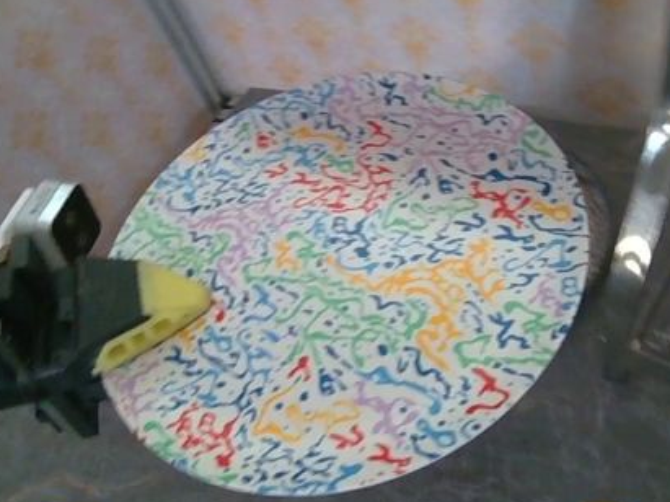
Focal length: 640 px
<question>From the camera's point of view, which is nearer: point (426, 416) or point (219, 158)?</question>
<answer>point (426, 416)</answer>
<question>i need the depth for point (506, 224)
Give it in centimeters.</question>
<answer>30.9 centimeters</answer>
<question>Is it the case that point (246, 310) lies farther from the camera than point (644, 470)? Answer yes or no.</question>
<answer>no</answer>
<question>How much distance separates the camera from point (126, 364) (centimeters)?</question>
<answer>31.4 centimeters</answer>
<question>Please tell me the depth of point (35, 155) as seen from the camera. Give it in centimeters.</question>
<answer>78.0 centimeters</answer>
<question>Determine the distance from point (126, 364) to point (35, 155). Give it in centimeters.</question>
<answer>56.1 centimeters</answer>
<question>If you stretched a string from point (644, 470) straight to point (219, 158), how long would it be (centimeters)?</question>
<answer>38.9 centimeters</answer>
